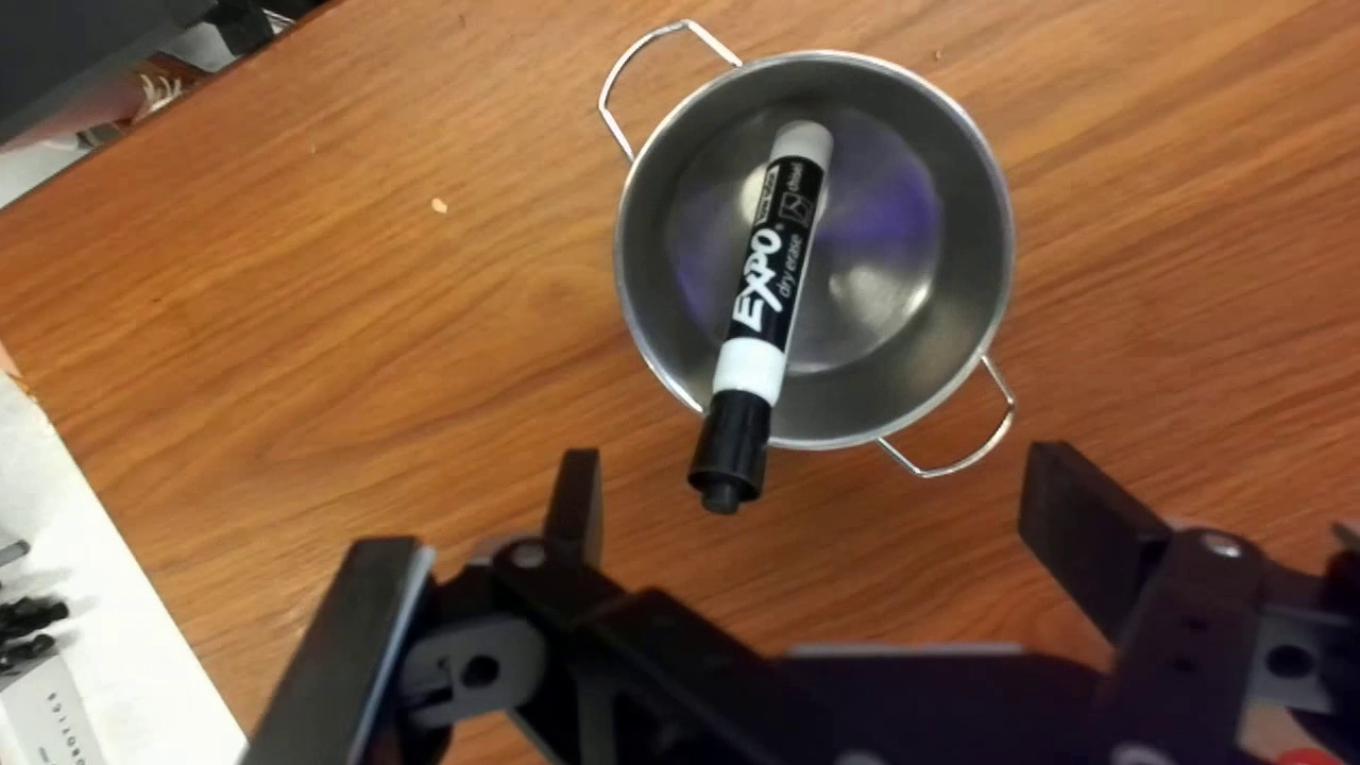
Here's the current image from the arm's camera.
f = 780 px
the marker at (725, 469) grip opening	1.5 cm
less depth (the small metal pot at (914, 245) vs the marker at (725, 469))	the marker
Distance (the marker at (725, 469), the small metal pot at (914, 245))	11.3 cm
